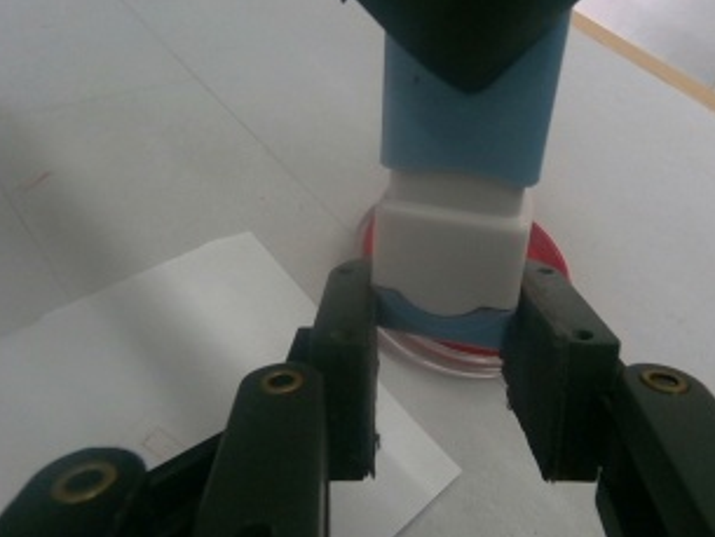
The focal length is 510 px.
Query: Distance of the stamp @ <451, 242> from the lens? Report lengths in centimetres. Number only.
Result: 8.7
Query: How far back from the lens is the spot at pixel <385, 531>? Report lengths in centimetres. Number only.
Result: 12.7
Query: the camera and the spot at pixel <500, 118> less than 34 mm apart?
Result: No.
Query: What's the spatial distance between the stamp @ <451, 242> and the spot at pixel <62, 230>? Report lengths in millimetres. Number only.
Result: 139
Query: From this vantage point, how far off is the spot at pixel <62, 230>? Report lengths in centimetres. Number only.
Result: 17.1
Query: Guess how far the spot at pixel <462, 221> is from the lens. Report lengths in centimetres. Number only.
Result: 8.5
